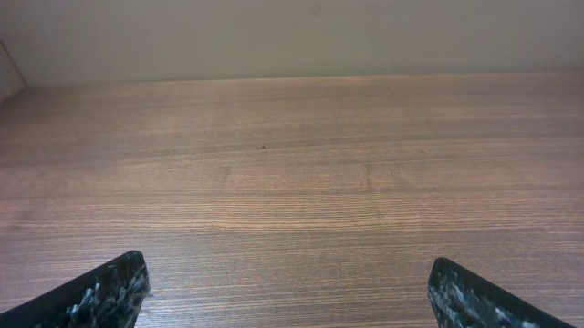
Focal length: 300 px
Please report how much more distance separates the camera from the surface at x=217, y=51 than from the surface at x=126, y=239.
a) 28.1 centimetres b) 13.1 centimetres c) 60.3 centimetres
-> a
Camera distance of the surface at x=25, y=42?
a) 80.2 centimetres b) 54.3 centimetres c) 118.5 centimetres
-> b
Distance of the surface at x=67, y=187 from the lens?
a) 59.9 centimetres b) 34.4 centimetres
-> b
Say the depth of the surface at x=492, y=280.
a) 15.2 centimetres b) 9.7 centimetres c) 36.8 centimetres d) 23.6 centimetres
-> d
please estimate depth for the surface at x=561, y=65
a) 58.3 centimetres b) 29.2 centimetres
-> a
